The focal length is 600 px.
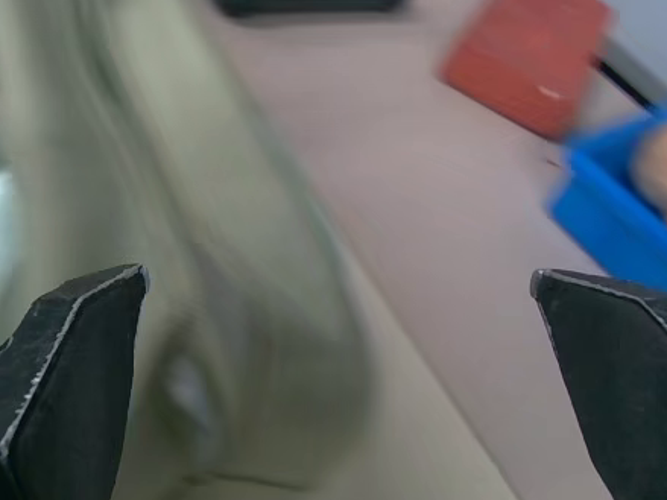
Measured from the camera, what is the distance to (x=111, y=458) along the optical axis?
0.08 meters

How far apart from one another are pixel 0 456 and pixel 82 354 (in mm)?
18

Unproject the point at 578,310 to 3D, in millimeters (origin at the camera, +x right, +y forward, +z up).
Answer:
(37, 94, -9)

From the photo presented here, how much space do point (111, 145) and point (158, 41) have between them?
58mm

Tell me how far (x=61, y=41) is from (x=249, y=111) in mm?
66

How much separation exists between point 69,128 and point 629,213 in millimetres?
351

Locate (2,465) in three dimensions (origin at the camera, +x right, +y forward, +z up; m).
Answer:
(-0.031, 0.055, -0.020)

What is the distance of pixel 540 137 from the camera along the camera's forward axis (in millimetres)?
534

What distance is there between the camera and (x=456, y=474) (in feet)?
1.01

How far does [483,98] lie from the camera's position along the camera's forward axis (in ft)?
1.72

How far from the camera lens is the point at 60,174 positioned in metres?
0.16

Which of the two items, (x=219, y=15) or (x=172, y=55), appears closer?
(x=172, y=55)

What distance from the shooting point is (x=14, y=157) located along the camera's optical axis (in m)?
0.16

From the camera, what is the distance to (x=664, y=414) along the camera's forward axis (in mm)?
74

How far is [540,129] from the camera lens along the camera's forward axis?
52.7 cm

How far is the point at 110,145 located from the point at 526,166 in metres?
0.40

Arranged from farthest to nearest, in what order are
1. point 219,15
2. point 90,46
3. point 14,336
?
point 219,15 > point 90,46 > point 14,336

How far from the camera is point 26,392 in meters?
0.06

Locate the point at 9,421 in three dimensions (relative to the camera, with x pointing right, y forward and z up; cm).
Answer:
(-3.2, 5.8, -1.7)

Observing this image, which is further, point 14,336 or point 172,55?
point 172,55

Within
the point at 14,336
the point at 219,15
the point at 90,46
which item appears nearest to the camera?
the point at 14,336

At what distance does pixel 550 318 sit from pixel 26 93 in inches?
5.86
